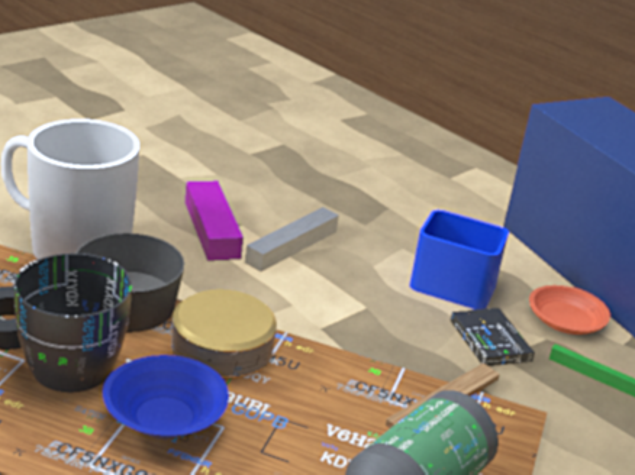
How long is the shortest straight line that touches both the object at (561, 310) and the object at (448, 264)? 0.034m
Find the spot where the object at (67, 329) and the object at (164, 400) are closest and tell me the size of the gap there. 0.010m
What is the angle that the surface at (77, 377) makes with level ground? 75°
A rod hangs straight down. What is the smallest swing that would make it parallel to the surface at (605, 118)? 90°
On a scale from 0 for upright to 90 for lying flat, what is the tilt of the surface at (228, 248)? 0°
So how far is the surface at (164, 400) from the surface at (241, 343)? 0.075m
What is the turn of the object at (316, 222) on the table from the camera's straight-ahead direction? 35°
